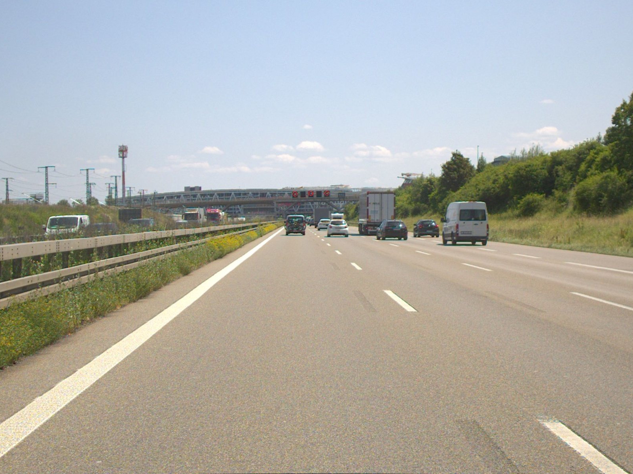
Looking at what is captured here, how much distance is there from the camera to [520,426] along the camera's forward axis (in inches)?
392

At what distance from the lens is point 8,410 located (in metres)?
10.6

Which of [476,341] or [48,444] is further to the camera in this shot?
[476,341]

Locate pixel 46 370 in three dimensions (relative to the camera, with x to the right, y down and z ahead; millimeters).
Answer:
(-2661, 1308, 13323)

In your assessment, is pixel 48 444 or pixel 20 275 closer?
pixel 48 444

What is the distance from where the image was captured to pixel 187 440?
9213mm

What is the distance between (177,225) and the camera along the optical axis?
134 feet

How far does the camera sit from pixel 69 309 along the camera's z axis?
16309mm

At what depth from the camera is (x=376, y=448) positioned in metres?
9.02

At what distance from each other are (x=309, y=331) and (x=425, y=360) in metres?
3.66

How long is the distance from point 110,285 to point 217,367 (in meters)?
8.35

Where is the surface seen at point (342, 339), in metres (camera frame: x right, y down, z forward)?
(0.33, 1.27, 16.92)

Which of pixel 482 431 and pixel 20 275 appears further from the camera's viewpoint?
pixel 20 275

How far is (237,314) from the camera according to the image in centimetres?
2101

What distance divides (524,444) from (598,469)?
950 millimetres

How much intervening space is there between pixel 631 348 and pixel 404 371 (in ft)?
12.3

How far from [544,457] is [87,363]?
6377 millimetres

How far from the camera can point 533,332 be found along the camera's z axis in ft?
58.2

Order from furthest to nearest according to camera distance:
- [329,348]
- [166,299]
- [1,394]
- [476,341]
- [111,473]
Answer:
[166,299] → [476,341] → [329,348] → [1,394] → [111,473]

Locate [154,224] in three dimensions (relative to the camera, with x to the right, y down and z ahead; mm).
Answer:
(-4103, -308, 34369)

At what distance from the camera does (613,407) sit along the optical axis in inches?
433

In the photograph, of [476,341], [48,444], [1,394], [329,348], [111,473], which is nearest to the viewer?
[111,473]

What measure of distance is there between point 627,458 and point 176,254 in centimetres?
2463
